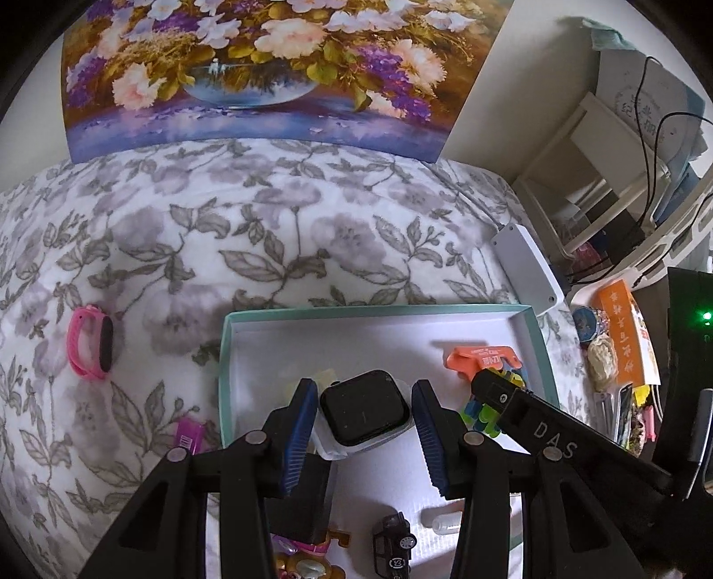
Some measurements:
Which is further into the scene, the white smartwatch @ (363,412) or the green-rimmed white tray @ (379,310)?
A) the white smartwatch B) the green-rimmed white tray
B)
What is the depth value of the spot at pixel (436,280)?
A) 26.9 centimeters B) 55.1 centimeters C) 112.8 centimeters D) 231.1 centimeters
A)
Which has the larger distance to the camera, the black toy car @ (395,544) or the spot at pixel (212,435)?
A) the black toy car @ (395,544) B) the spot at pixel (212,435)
B)
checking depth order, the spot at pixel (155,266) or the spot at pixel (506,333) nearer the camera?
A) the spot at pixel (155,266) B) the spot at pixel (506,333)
A)
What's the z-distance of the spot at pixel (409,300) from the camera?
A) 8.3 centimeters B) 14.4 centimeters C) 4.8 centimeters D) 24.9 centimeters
D)
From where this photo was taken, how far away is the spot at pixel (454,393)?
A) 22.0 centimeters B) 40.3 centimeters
A)
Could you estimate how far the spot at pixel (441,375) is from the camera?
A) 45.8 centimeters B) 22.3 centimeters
B)
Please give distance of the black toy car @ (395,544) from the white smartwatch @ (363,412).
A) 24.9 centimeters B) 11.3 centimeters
B)
